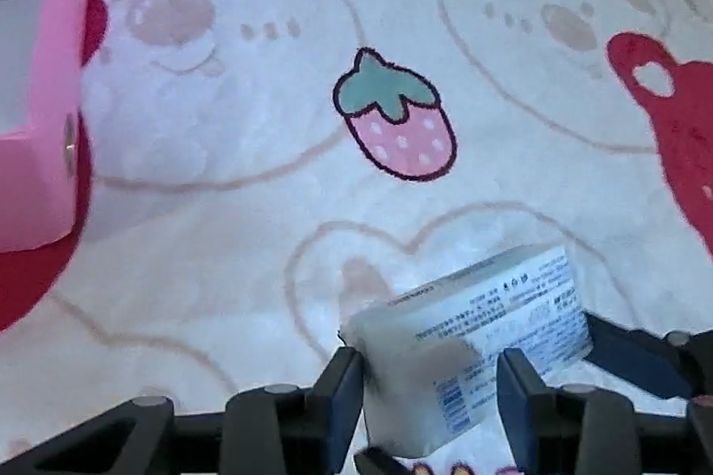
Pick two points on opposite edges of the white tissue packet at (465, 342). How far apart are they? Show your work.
Real span ≈ 4.2 cm
Opposite edges: (440, 278), (495, 415)
Span in the image = √((495 - 440)² + (415 - 278)²) = 148 px
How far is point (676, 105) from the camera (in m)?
0.424
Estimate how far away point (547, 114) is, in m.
0.367
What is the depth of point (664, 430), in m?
0.092
